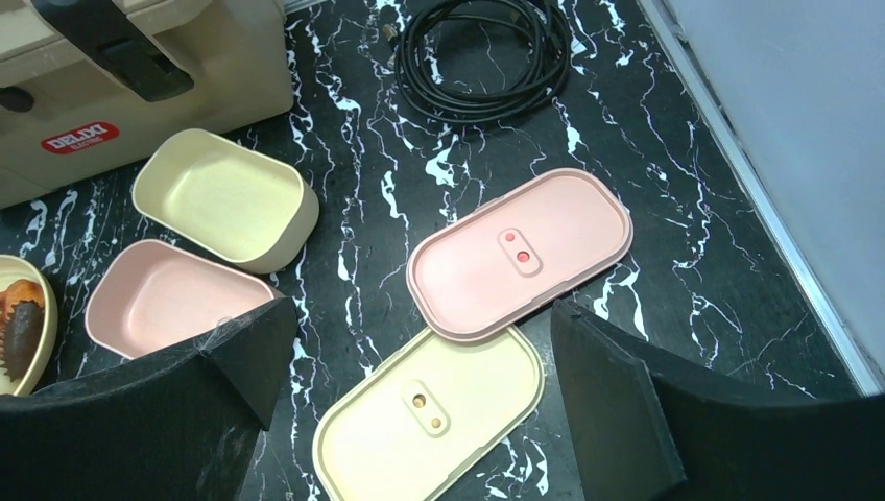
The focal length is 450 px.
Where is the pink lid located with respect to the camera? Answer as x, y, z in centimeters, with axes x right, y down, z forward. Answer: 4.1, 1.0, 37.7
